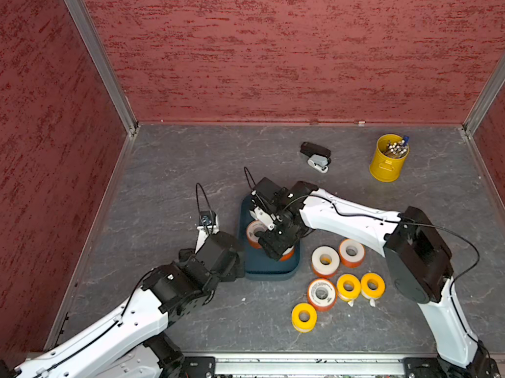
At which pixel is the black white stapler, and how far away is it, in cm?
(318, 159), 109.8 cm
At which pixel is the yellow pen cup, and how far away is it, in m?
(391, 151), 0.944 m
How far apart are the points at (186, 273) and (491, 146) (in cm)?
104.3
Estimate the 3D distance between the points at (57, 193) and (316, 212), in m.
0.658
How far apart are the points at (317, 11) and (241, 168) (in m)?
0.507
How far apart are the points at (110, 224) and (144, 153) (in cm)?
26.3
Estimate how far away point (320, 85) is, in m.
1.144
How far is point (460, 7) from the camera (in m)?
0.940
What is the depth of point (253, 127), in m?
1.237
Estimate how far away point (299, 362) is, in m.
0.787
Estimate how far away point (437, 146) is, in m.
1.183
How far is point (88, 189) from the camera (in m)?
1.024
